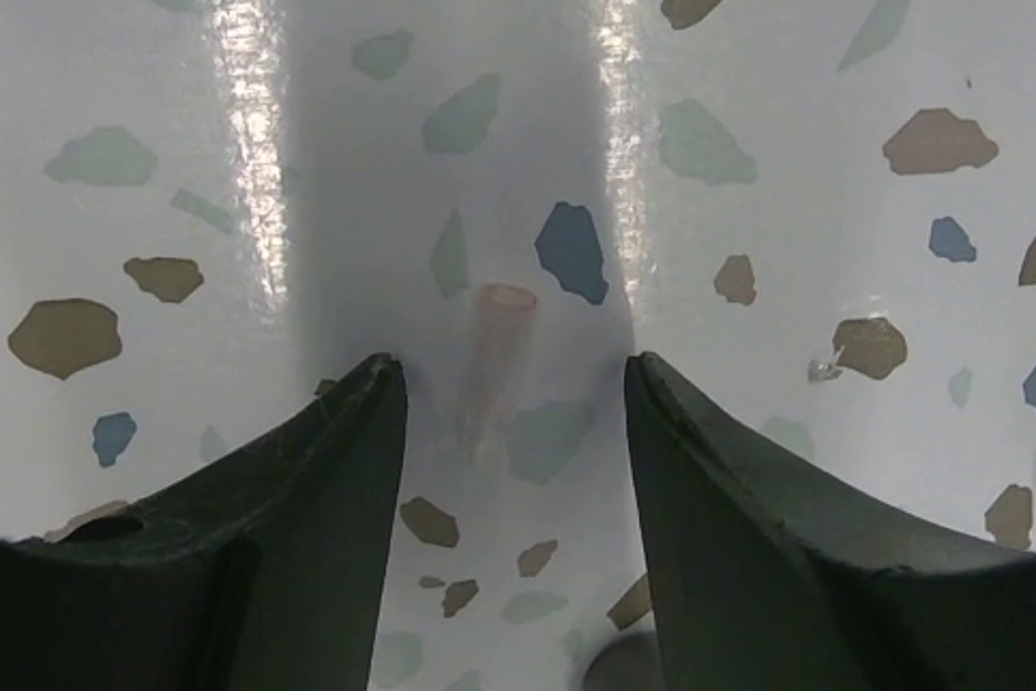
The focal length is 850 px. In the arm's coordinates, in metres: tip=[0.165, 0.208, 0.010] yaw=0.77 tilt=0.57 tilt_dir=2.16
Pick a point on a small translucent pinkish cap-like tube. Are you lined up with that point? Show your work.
Small translucent pinkish cap-like tube: pixel (505, 312)
Spot straight below the gripper: (508, 361)
Offset right in the picture ≈ -0.001 m
Offset up in the picture ≈ 0.009 m
Picture right, in the arm's axes = (cos(yaw), sin(yaw)) = (cos(0.77), sin(0.77)) = (0.718, 0.696)
Picture up, in the arm's axes = (-sin(yaw), cos(yaw)) = (-0.696, 0.718)
Move = offset right × picture right + offset up × picture up = -0.001 × (0.718, 0.696) + 0.009 × (-0.696, 0.718) = (-0.007, 0.006) m
New position = tip + move = (0.165, 0.208) + (-0.007, 0.006) = (0.158, 0.214) m
Distance to move = √((-0.007)² + 0.006²) = 0.009 m
Lined up (within 0.02 m)? 0.009 < 0.02, so yes
